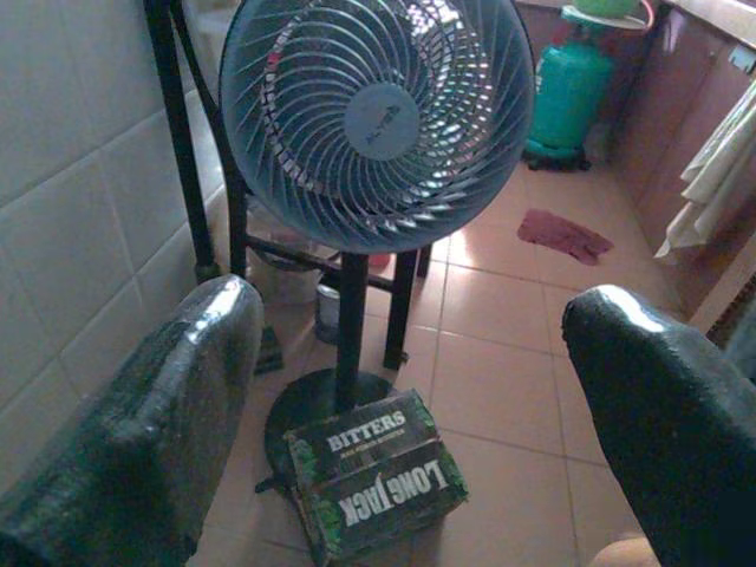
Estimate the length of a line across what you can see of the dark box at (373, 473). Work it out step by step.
Physical size ≈ 18.2 cm
Edge pixels: (352, 411), (395, 538)
Apparent size = √((395 - 352)² + (538 - 411)²) = 134 px
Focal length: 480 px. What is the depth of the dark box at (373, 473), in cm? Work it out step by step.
Distance = focal length · physical size / apparent size = 480 · 18.2 / 134 = 65.2 cm
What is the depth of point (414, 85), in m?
0.360
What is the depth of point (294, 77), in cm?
35.3
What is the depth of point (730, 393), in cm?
6.2
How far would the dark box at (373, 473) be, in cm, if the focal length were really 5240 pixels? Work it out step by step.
Distance = focal length · physical size / apparent size = 5240 · 18.2 / 134 = 711.7 cm
